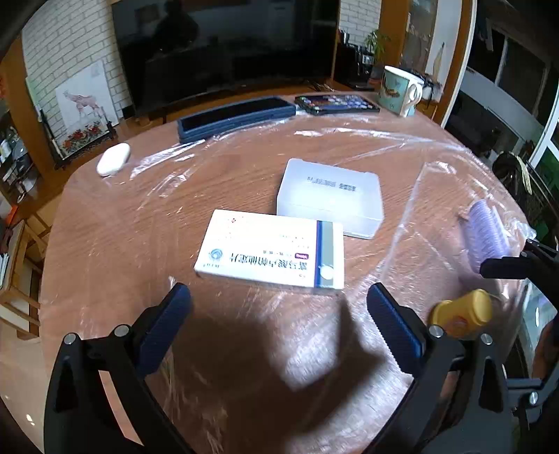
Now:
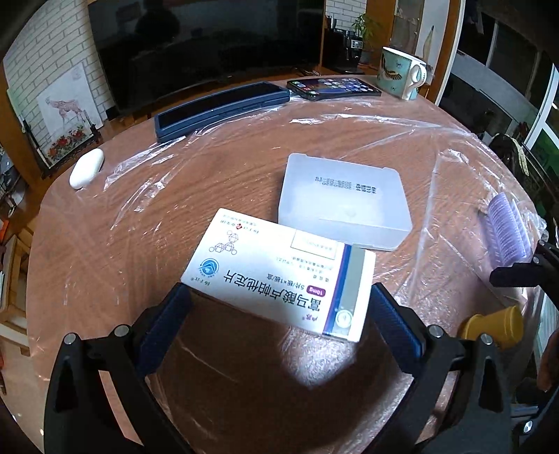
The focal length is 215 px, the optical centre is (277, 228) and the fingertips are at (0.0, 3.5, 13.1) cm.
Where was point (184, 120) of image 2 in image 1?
[205, 126]
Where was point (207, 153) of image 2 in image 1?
[222, 155]
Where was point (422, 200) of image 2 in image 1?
[402, 202]
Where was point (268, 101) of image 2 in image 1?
[276, 114]
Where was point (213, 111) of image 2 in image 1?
[230, 120]
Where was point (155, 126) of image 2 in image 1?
[178, 129]
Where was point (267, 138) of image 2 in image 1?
[274, 146]
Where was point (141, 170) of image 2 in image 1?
[165, 164]
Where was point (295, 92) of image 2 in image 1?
[301, 107]
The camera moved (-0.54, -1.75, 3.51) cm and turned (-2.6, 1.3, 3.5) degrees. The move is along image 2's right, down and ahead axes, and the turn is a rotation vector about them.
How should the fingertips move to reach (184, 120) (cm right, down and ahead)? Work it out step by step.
Match in image 1: (205, 126)
Lens distortion: too large to triangulate
Depth ≈ 18.2 cm
Right of the camera ≈ -9.3 cm
Down from the camera ≈ -10.9 cm
Offset = (right, down, depth) - fingertips = (-9.3, -10.9, 18.2) - (0.0, 3.5, 13.1) = (-9.3, -14.4, 5.1) cm
Between the fingers? no
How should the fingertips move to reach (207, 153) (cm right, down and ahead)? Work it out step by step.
Match in image 1: (222, 155)
Lens distortion: small
With the camera's turn undone = (222, 155) rotated by (2.6, -1.3, -3.5) degrees = (211, 147)
Disparity in y = 147 - 153 = -6 px, too small to triangulate
Depth ≈ 17.6 cm
Right of the camera ≈ -6.2 cm
Down from the camera ≈ -6.6 cm
Offset = (right, down, depth) - fingertips = (-6.2, -6.6, 17.6) - (0.0, 3.5, 13.1) = (-6.2, -10.1, 4.5) cm
Between the fingers? no
